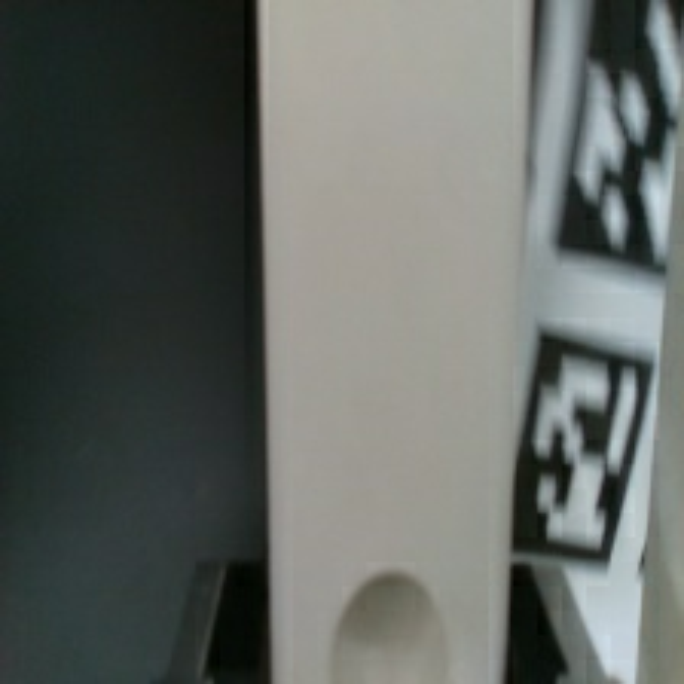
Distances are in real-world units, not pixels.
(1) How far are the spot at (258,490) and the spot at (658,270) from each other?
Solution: 5 inches
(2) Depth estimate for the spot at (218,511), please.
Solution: 6 inches
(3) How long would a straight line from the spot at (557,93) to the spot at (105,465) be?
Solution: 6 inches
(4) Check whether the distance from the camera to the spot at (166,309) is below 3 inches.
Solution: no
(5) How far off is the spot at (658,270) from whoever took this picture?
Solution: 6 inches
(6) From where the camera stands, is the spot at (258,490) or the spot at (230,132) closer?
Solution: the spot at (230,132)
